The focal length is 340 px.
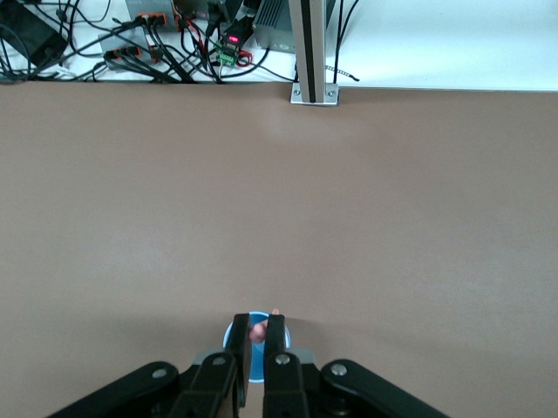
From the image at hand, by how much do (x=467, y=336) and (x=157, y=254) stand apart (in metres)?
0.478

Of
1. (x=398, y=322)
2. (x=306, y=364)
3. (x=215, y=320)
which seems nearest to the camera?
(x=306, y=364)

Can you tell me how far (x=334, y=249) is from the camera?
51.3 cm

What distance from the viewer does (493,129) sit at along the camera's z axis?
1.725 ft

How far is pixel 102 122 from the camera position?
25.01 inches

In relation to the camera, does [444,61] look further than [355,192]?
Yes

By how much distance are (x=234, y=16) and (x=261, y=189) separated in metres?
0.343

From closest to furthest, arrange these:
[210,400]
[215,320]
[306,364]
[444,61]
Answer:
1. [210,400]
2. [306,364]
3. [215,320]
4. [444,61]

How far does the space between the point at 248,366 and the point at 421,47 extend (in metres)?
0.617

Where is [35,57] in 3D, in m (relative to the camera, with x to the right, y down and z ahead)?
(-0.494, -0.308, 0.671)

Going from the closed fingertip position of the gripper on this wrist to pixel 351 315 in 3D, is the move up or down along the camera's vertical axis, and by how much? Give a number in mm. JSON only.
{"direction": "down", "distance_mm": 92}

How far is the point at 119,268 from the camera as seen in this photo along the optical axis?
55.3 cm

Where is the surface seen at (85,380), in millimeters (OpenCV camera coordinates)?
(-301, 262, 512)

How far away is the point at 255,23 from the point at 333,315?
0.511m

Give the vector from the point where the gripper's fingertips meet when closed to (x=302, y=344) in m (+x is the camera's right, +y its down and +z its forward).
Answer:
(0.041, 0.133, 0.321)

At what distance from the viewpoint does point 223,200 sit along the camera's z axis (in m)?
0.559

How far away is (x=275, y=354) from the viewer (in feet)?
0.395

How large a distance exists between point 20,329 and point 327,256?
51.4 centimetres

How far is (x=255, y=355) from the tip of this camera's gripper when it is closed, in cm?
21.5

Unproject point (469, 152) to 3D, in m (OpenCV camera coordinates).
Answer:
(0.293, -0.090, 0.522)

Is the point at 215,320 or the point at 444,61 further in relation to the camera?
the point at 444,61

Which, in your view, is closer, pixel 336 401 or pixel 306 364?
pixel 336 401

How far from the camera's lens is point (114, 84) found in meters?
0.656

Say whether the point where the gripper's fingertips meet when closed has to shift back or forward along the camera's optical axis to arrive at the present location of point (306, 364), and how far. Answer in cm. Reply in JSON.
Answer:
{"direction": "back", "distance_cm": 3.9}

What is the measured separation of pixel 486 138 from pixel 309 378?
54.3 cm

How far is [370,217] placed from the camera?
51.8 centimetres

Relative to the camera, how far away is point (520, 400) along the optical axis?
0.430 m
